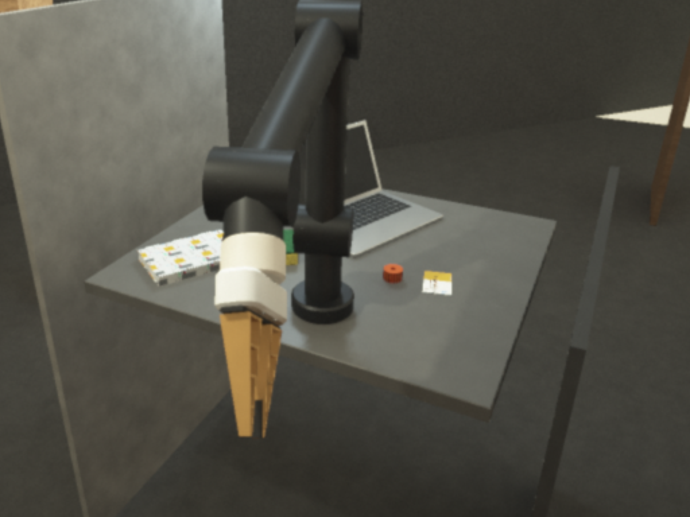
I'd like the distance from the camera to the card at (437, 283). (in m) Round it.
approximately 1.3m
Tell me: the spot at pixel (375, 174) or the book at (182, 257), which is nearer the camera?
the book at (182, 257)
Can you estimate how far the card at (437, 283) is from the book at (182, 257)? (in m) Round it.
approximately 0.5m
How far back from the spot at pixel (266, 479) is the spot at pixel (665, 415) along the optical axis? (in m) Round it.
approximately 0.3m
